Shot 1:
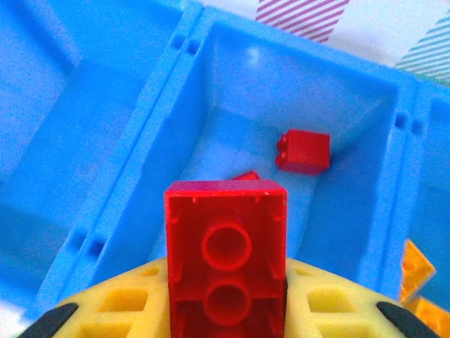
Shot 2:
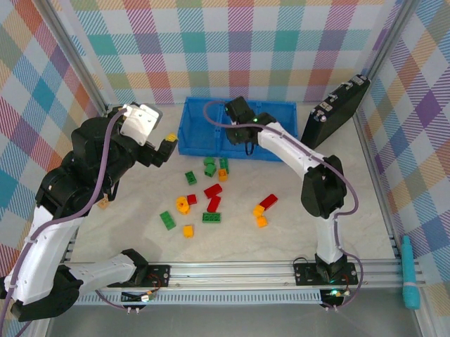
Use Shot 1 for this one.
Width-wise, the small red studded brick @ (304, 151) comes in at 4.9 cm.
